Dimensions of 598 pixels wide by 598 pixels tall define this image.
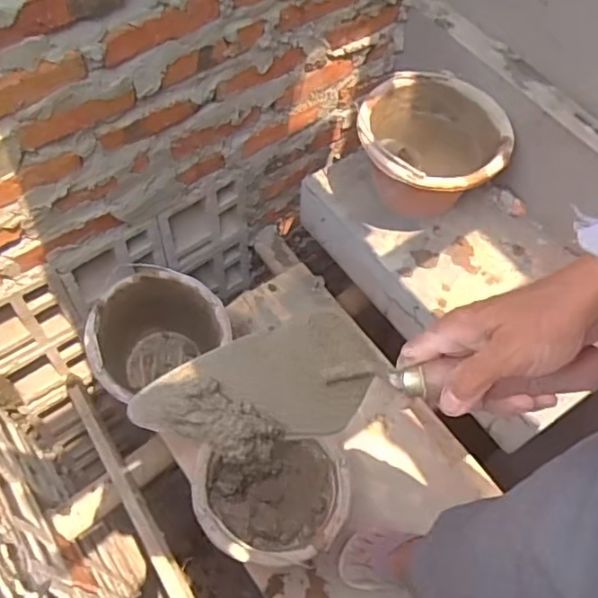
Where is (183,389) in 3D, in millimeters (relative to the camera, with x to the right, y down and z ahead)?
(-79, 62, 422)

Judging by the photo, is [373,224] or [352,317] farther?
[352,317]

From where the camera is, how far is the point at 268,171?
1.218m

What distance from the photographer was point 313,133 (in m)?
1.221

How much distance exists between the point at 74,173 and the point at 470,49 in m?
0.680

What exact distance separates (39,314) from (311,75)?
642mm

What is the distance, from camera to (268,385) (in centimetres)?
44.3

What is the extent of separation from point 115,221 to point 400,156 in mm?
487

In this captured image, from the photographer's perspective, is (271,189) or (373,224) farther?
(271,189)

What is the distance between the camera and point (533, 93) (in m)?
1.005

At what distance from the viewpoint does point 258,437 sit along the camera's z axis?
42.6 centimetres

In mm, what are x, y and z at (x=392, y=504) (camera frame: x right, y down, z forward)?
(169, 372, 1138)

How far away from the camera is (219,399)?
431mm

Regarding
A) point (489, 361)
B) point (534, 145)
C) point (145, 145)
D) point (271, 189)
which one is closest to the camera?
point (489, 361)

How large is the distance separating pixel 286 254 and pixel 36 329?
0.536 m

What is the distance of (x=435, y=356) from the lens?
16.39 inches

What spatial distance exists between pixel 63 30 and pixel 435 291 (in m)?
0.680

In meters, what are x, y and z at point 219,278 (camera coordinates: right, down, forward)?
(-0.179, -0.045, 1.392)

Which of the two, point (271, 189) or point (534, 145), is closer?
point (534, 145)

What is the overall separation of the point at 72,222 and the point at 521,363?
79.8cm

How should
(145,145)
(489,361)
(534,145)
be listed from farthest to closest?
(534,145), (145,145), (489,361)

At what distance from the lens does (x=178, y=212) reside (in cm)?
113.5

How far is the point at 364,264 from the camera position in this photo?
1.114 meters
